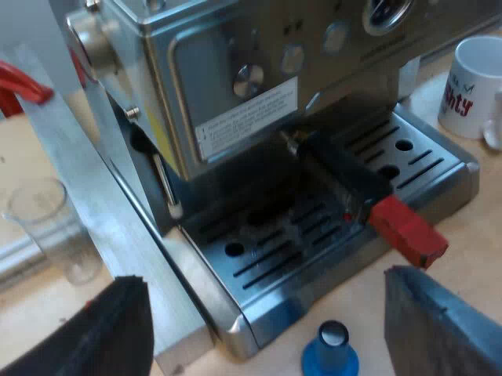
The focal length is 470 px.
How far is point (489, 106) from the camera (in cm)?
55.7
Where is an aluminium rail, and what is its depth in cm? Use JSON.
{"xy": [102, 204], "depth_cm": 51.0}
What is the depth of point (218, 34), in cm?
23.2
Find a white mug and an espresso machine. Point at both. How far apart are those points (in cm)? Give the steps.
White mug: pixel (474, 86), depth ≈ 54.6 cm
Espresso machine: pixel (235, 86), depth ≈ 25.7 cm
Offset in the image plane ≈ 26.8 cm
Depth offset = 54.6 - 25.7 = 28.9 cm
Total distance = √(offset in the image plane² + depth offset²) = √(26.8² + 28.9²) = 39.4 cm
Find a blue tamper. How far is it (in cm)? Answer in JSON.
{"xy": [331, 350], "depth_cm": 37.8}
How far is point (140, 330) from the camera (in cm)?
10.7
